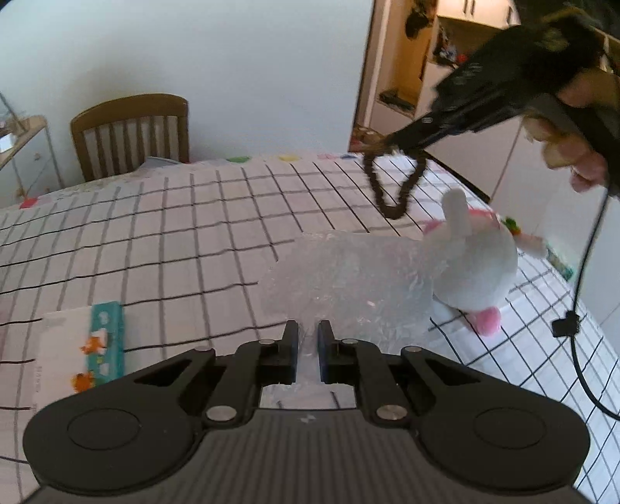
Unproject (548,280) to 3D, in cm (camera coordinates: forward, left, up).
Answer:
(30.9, -34.4, -3.2)

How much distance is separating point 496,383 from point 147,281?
0.271m

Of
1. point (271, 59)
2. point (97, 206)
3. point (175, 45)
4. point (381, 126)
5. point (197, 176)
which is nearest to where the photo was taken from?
point (97, 206)

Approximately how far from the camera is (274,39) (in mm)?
841

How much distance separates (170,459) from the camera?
4.1cm

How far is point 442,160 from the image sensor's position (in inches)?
84.25

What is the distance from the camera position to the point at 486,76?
0.129 metres

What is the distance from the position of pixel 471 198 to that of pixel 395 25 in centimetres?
285.4

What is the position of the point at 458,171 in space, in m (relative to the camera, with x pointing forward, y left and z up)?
(2.020, -1.199, 0.693)

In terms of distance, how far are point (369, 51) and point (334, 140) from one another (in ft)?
6.575

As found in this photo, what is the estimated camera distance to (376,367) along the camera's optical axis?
81 millimetres

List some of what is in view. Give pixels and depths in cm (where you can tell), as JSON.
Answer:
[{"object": "cable", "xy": [567, 325]}, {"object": "clear plastic bag", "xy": [349, 283]}, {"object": "wooden chair", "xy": [132, 132], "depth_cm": 80.8}, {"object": "white plush rabbit", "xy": [477, 268], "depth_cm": 21.6}]

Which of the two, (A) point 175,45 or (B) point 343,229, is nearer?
(B) point 343,229

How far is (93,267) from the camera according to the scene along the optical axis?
24.4cm

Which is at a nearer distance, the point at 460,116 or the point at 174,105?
the point at 460,116

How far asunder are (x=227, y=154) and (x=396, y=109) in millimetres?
2048

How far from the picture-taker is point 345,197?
1.260ft

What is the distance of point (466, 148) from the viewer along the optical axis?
6.151ft
